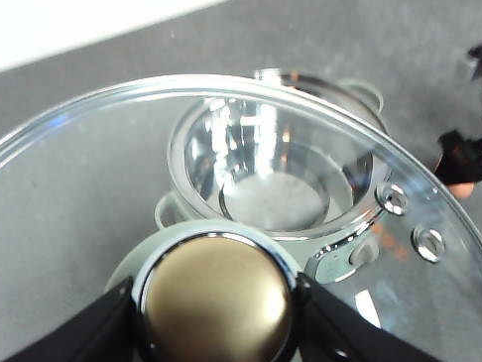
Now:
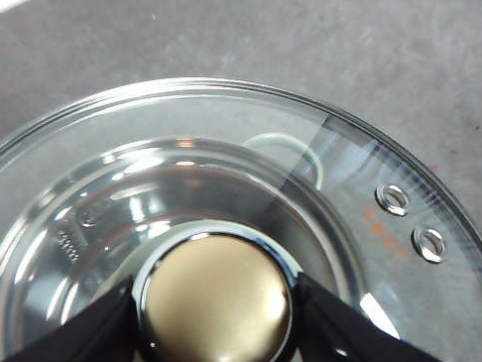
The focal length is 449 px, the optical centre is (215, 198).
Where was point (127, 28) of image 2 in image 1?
[270, 30]
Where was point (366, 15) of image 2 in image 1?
[458, 39]
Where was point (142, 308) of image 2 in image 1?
moved
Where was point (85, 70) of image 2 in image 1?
[236, 53]
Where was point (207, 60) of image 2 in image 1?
[324, 56]
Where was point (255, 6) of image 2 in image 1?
[368, 25]
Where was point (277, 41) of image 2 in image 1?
[380, 49]
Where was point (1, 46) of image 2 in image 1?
[184, 33]
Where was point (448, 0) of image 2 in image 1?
out of view
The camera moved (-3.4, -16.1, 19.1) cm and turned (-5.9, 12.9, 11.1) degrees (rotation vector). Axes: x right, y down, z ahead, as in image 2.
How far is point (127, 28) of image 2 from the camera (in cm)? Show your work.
In image 1: (270, 30)
Lens distortion: small
Without the rotation = (270, 30) rotated by (5.9, -12.9, -11.1) degrees = (129, -24)
Parallax in y = -24 - 28 = -52 px
Pixels from centre = -24 - 198 = -222 px
Depth = (focal length * move down - pixels from centre * move ahead) / parallax = (449 * (-16.1) - (-222) * 19.1) / (-52) = (-7228.9 - (-4240.2)) / (-52) = -2988.7 / (-52) = 57.5 cm
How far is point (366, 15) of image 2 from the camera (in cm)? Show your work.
In image 1: (458, 39)
Lens distortion: small
Without the rotation = (458, 39) rotated by (5.9, -12.9, -11.1) degrees = (311, -33)
Parallax in x = 311 - 366 = -55 px
Pixels from centre = 311 - 215 = 96 px
Depth = (focal length * move right - pixels from centre * move ahead) / parallax = (449 * (-3.4) - 96 * 19.1) / (-55) = (-1526.6 - 1833.6) / (-55) = -3360.2 / (-55) = 61.1 cm
